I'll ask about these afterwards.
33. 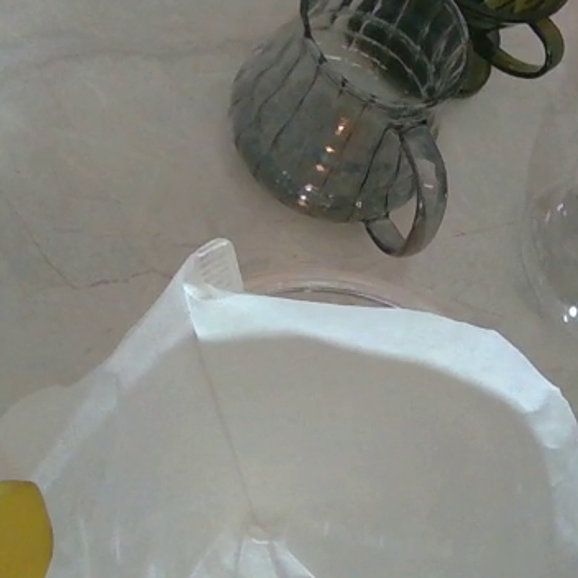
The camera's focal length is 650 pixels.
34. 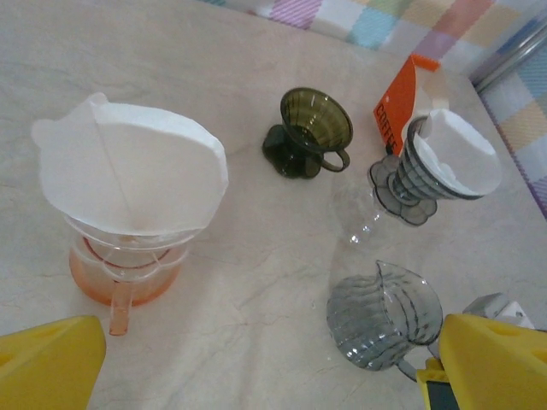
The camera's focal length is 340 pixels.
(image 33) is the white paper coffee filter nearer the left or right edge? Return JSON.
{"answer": "right"}

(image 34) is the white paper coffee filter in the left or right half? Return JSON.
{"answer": "left"}

